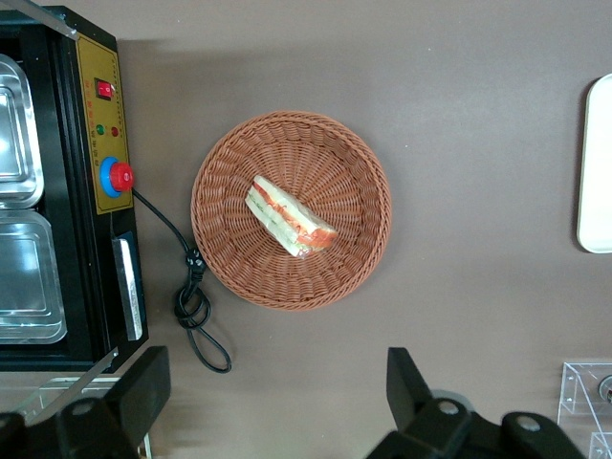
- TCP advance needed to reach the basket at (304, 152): 41.9cm
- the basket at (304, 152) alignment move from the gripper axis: 0.9cm right and 10.8cm up
